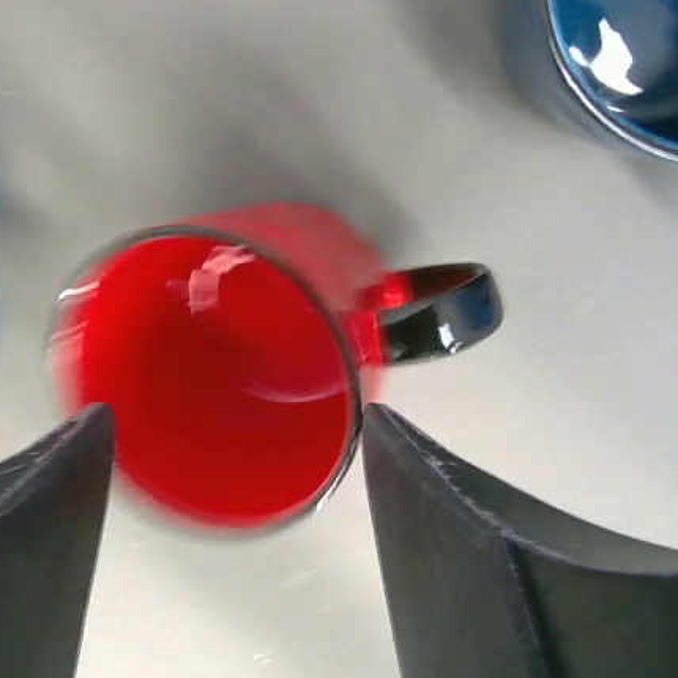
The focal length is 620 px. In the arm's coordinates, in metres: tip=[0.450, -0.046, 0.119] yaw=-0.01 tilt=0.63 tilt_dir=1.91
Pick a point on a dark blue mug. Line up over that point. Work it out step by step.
Dark blue mug: at (656, 43)
Spot straight below the gripper: (306, 310)
Offset right in the picture ~ 0.110 m
Offset up in the picture ~ 0.096 m
Picture right, in the arm's axes = (cos(yaw), sin(yaw)) = (cos(-0.01), sin(-0.01)) = (1.000, -0.010)
Picture up, in the arm's axes = (-sin(yaw), cos(yaw)) = (0.010, 1.000)
Move = offset right * picture right + offset up * picture up = 0.110 * (1.000, -0.010) + 0.096 * (0.010, 1.000) = (0.111, 0.095) m
Target = tip + move = (0.450, -0.046) + (0.111, 0.095) = (0.561, 0.049) m
Distance to move = sqrt(0.111**2 + 0.095**2) = 0.146 m
Lined up already (within 0.02 m)? 0.146 >= 0.02, so no
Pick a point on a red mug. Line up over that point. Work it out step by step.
Red mug: at (224, 376)
Spot straight below the gripper: (306, 310)
Offset right in the picture ~ -0.024 m
Offset up in the picture ~ -0.018 m
Picture right, in the arm's axes = (cos(yaw), sin(yaw)) = (cos(-0.01), sin(-0.01)) = (1.000, -0.010)
Picture up, in the arm's axes = (-sin(yaw), cos(yaw)) = (0.010, 1.000)
Move = offset right * picture right + offset up * picture up = -0.024 * (1.000, -0.010) + (-0.018) * (0.010, 1.000) = (-0.024, -0.018) m
Target = tip + move = (0.450, -0.046) + (-0.024, -0.018) = (0.426, -0.064) m
Distance to move = sqrt((-0.024)**2 + (-0.018)**2) = 0.030 m
Lined up already (within 0.02 m)? 0.030 >= 0.02, so no
